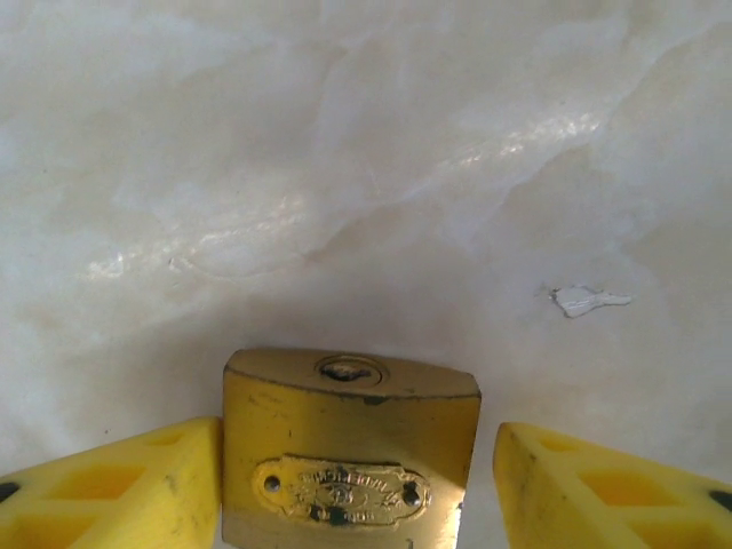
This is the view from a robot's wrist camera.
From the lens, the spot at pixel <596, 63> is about 3 inches away.
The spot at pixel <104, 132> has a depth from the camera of 3 inches.
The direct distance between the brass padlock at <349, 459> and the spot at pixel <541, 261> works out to 2 inches.
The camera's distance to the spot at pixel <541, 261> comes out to 4 inches.
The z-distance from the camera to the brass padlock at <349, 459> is 3 inches.
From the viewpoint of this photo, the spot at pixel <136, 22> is 3 inches away.
